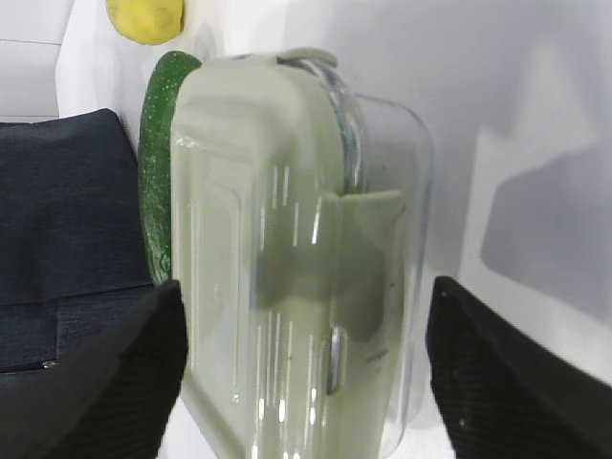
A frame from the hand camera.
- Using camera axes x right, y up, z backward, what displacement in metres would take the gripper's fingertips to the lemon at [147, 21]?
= [-0.102, 0.148, -0.183]
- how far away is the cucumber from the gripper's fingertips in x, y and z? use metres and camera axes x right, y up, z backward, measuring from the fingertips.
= [-0.075, 0.112, -0.153]
